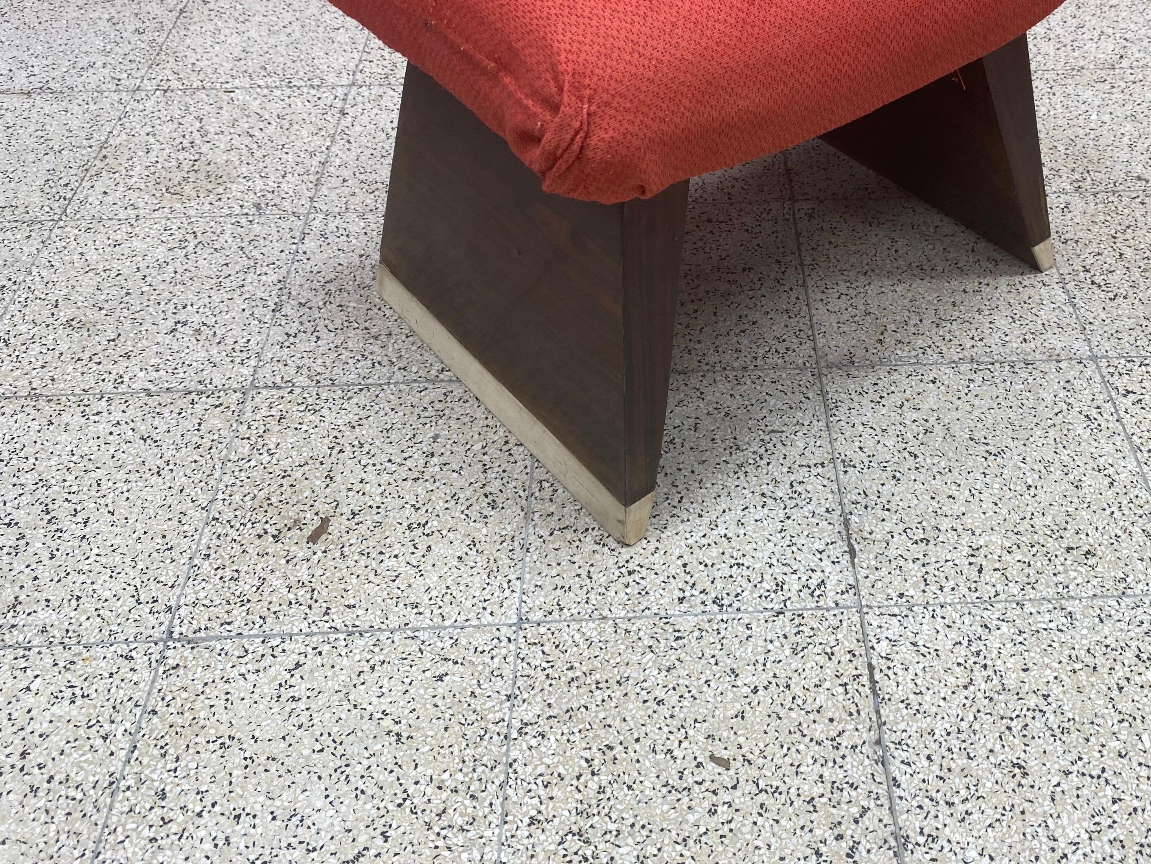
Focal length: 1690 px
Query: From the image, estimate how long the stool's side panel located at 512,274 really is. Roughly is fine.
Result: 32 cm.
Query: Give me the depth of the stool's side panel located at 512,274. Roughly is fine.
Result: 113 cm.
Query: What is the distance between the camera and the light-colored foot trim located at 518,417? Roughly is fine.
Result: 117 cm.
